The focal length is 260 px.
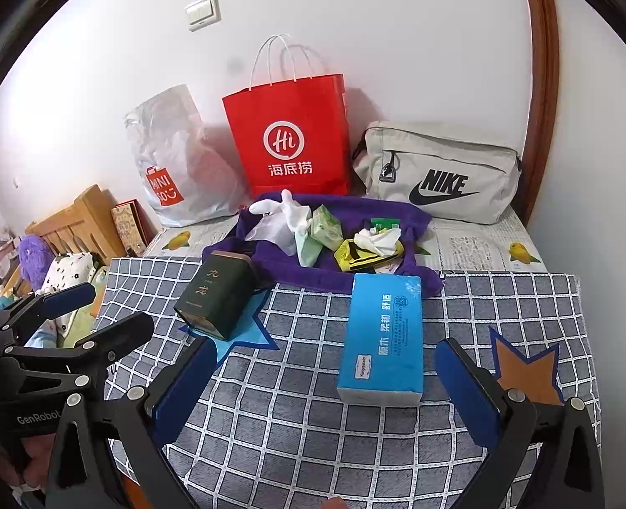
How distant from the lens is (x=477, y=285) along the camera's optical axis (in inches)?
13.17

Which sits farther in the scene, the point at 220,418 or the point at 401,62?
the point at 401,62

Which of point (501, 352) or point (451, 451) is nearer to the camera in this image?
point (451, 451)

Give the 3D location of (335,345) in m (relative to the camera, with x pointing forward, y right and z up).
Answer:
(0.323, 0.028, -0.119)

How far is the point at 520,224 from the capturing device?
441mm

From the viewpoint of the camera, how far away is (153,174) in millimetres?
467

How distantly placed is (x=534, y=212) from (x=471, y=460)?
26.33 inches

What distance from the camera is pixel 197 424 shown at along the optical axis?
0.256 m

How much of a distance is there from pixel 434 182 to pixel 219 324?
17.40 inches

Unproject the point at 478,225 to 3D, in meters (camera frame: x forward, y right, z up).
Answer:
(0.455, 0.344, 0.063)

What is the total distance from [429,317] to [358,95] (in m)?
0.491

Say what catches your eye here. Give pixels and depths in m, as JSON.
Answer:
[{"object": "dark green tea tin", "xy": [214, 297], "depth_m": 0.333}, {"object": "blue tissue pack", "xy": [383, 336], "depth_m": 0.258}, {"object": "purple cloth", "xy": [278, 268], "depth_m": 0.394}, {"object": "orange star", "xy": [525, 369], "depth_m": 0.231}]

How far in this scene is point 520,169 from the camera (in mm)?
456

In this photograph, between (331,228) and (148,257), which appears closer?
(331,228)

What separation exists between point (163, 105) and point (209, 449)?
57.4 centimetres

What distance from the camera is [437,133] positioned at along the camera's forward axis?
420 mm

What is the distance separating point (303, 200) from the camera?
54.4cm

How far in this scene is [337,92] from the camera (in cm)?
41.1
